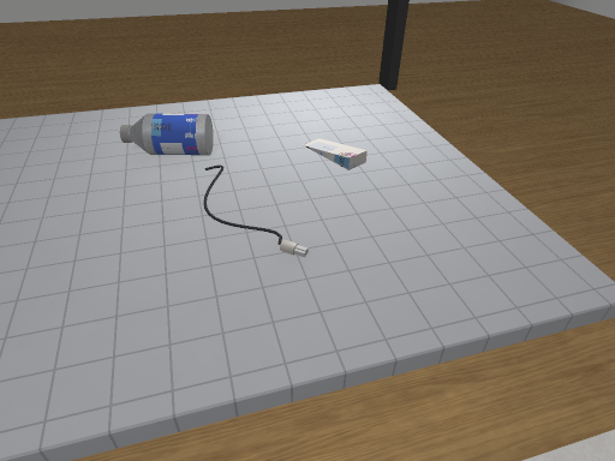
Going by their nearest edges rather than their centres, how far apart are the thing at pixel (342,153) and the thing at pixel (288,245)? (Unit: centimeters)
22.1

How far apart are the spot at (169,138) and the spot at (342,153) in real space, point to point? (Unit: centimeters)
29.0

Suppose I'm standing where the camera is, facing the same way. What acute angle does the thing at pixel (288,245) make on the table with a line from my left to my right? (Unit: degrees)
25

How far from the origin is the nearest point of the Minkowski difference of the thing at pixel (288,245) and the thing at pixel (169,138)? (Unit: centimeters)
26.1

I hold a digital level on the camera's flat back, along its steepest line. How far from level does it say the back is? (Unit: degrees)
52

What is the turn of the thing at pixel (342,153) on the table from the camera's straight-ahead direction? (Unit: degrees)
42

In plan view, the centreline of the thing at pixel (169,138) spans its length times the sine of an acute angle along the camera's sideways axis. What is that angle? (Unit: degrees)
89

